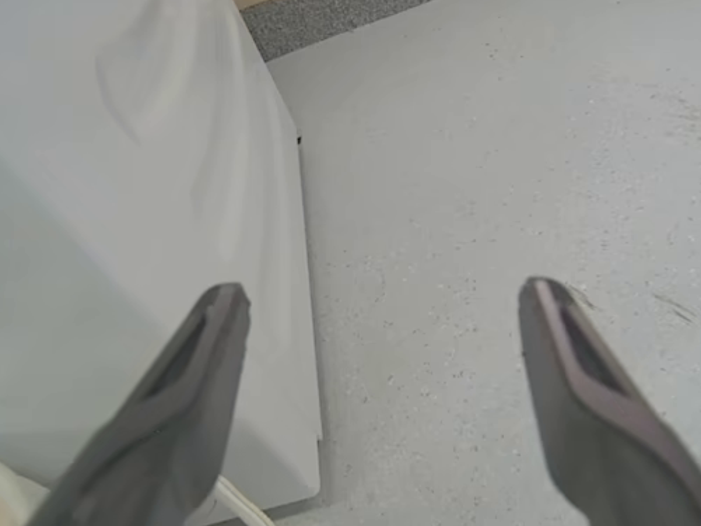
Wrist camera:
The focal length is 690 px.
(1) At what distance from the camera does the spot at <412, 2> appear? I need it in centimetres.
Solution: 88.1
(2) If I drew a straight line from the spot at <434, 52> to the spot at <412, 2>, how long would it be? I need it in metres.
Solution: 0.120
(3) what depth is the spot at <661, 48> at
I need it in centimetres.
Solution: 67.6
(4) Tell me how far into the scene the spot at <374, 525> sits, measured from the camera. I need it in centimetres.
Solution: 47.4
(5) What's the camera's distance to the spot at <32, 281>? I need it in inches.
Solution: 11.6
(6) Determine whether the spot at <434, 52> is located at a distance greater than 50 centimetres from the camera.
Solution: yes
